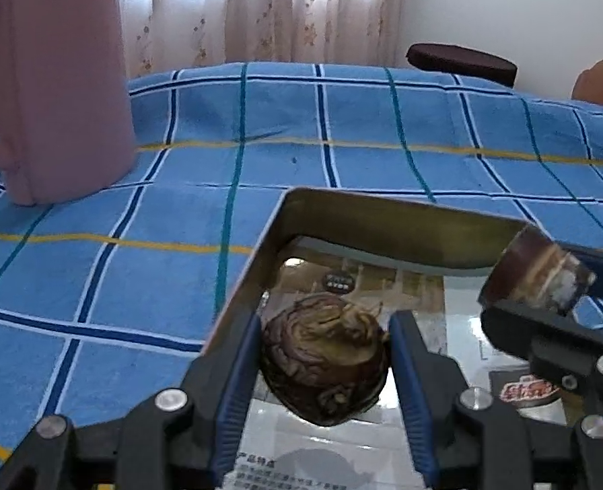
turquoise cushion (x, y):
Not in this picture
pink jug (x, y):
x=44, y=68
dark brown round tuber pixel:
x=324, y=361
dist pixel x=250, y=73 to pixel x=134, y=471 (millimeters):
410
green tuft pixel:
Green tuft not found
pixel x=585, y=428 depth from viewpoint (millimeters):
63
